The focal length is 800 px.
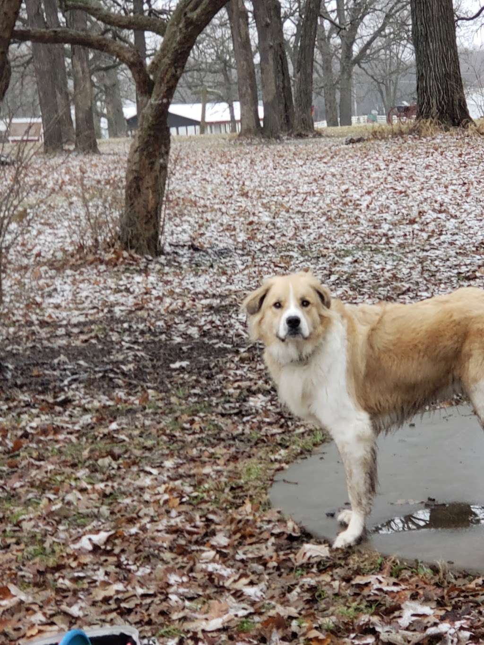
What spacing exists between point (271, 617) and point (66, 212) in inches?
478

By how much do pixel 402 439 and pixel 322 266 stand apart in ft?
19.2

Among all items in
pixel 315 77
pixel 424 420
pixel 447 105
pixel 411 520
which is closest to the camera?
pixel 411 520

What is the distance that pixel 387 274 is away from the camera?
37.0 ft

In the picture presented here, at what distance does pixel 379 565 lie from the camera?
15.6 ft

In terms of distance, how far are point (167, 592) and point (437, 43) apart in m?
20.1

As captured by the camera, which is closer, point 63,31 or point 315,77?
point 63,31

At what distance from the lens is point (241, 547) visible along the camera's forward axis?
5152mm

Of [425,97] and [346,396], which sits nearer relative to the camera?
[346,396]

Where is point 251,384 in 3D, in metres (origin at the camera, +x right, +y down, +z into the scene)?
(0.10, 0.63, 8.14)

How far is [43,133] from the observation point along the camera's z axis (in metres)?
8.89

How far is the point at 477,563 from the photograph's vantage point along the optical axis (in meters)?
4.59

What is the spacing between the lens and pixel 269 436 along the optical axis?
275 inches

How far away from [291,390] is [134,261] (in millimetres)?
7563

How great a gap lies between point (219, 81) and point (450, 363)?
2370 inches

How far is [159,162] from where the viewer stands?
12.2 metres

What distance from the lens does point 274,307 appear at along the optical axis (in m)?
5.18

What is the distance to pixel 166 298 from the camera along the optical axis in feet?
36.1

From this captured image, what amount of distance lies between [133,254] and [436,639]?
9.38 meters

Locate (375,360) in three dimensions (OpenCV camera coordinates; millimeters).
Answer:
(862, 244, 5188)

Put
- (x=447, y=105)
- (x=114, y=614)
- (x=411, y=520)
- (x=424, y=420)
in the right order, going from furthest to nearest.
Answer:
1. (x=447, y=105)
2. (x=424, y=420)
3. (x=411, y=520)
4. (x=114, y=614)

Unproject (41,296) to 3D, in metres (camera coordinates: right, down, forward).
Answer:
(-2.79, -0.36, 11.21)
